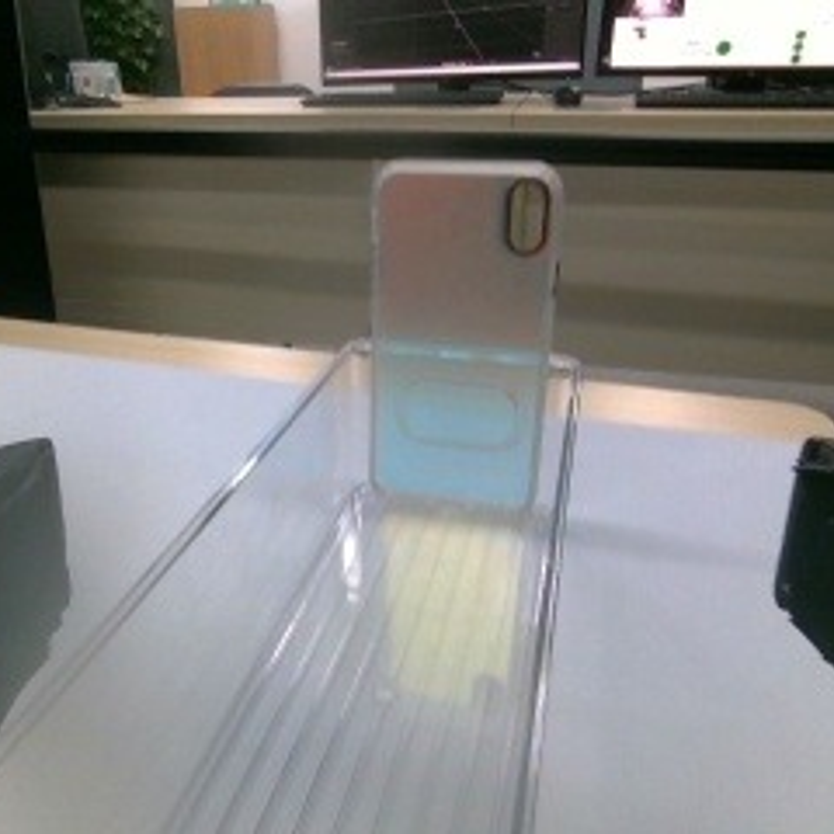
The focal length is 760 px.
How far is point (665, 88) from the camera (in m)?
1.566
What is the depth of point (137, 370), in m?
0.496
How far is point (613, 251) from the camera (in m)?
1.445
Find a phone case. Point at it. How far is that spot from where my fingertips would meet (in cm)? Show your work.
Where the fingertips would meet: at (412, 459), depth ≈ 11.2 cm
Phone case: at (470, 217), depth ≈ 29.2 cm
Ahead = object depth - fingertip depth = 29.2 - 11.2 = 18.0 cm
Right of the fingertips ≈ 3.7 cm
Down from the fingertips ≈ -8.3 cm
Distance = sqrt(ahead^2 + right^2 + down^2) = sqrt(18.0^2 + 3.7^2 + (-8.3)^2) = 20.2 cm
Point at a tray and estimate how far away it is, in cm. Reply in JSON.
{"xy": [300, 689], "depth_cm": 24.8}
